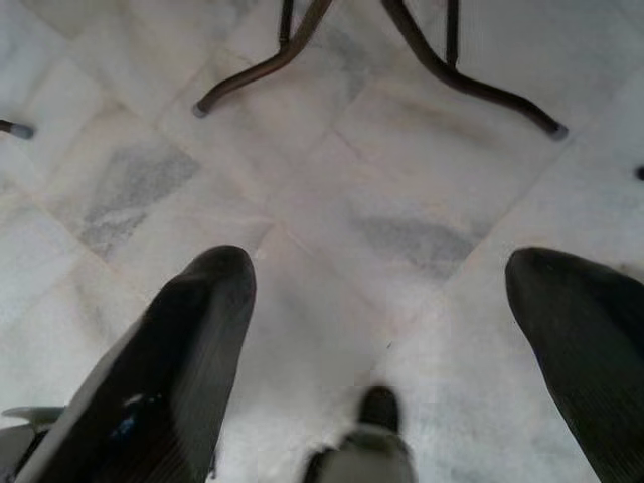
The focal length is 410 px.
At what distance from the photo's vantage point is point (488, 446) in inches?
23.72

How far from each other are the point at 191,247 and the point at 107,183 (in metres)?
0.23

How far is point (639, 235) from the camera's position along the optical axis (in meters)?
0.63

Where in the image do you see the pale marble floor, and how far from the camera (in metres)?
(332, 191), 0.702 metres

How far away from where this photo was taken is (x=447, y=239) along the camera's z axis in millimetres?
664

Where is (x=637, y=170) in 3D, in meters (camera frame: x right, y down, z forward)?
(0.509, -0.111, 0.648)

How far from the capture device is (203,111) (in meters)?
0.75

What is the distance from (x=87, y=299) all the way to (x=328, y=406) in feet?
1.56

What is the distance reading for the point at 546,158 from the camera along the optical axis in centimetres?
66.9

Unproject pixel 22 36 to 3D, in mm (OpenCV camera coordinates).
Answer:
(-652, -443, 882)

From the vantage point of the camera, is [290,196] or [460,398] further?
[290,196]

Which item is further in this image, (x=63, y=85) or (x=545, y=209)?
(x=63, y=85)

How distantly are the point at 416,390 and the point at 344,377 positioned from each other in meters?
0.11

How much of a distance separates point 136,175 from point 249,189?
0.23m

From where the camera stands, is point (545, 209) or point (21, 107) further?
point (21, 107)

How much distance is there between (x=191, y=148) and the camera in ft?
2.50

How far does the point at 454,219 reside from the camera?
66.8 centimetres

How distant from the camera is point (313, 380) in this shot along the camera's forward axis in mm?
648
